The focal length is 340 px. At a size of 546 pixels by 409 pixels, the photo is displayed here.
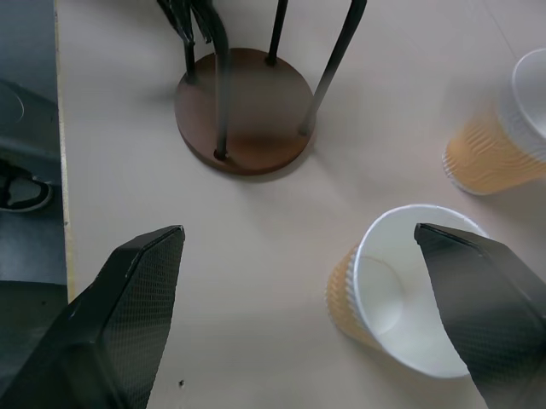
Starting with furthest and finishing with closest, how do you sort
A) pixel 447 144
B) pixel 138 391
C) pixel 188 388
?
pixel 447 144, pixel 188 388, pixel 138 391

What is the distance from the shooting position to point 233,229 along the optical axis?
0.226 metres

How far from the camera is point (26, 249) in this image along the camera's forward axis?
0.883m

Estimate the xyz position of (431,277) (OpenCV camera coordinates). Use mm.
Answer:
(45, 20, 93)

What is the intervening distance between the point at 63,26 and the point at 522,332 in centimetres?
32.3

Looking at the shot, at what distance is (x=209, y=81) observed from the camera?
24.8 centimetres

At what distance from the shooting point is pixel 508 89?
19.8 centimetres

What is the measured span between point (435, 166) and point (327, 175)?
9.2 centimetres

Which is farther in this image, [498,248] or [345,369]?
[345,369]

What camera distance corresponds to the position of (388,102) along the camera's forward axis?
27.6 centimetres

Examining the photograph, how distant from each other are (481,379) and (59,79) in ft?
0.950

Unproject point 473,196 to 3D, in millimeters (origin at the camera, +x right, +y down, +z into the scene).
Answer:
(161, -6, 263)

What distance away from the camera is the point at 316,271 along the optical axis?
22.6cm

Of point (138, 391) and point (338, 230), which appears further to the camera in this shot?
point (338, 230)

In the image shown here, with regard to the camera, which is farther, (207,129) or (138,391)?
(207,129)

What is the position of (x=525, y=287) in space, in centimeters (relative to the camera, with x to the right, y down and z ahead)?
(4.9, 1.6, 6.4)

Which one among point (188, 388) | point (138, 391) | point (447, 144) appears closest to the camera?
point (138, 391)

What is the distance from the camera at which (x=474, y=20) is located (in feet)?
1.041

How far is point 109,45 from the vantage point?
10.04 inches

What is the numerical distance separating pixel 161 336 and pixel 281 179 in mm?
172

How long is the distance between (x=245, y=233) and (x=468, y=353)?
163mm

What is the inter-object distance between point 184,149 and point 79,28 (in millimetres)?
130

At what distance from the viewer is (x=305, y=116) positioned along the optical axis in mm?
234
